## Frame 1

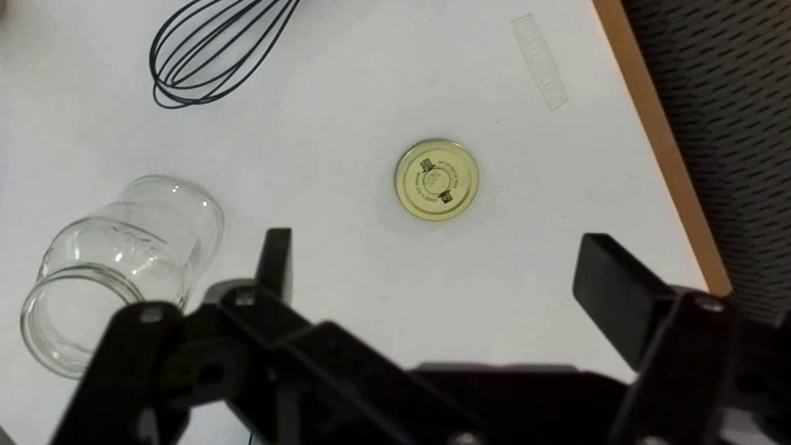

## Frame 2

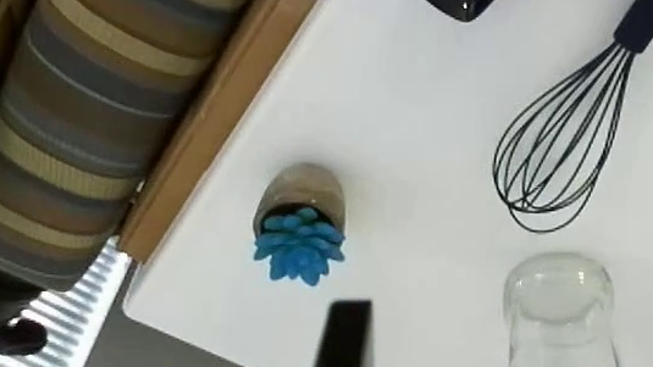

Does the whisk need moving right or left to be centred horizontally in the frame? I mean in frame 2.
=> left
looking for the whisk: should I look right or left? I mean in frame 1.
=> left
